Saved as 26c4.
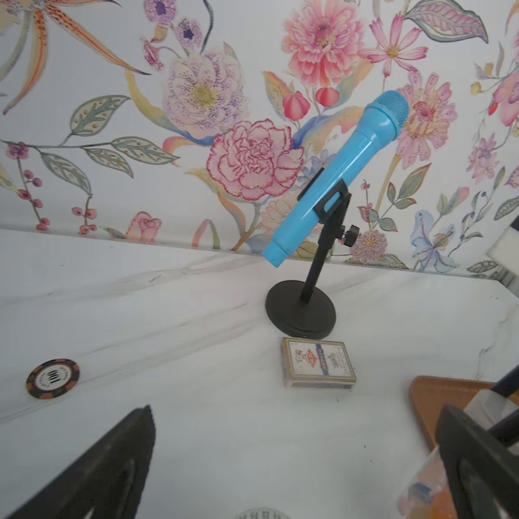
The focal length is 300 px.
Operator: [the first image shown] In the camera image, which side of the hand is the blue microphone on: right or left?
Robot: right
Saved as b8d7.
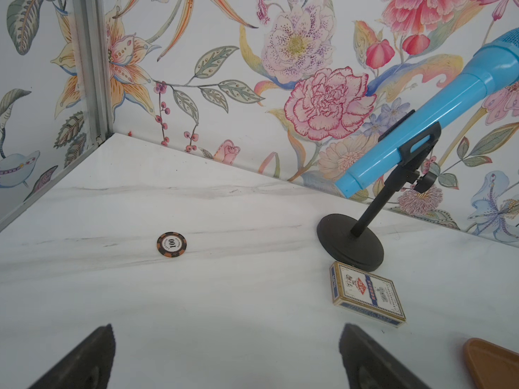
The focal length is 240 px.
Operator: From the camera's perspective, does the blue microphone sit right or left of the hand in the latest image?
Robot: right
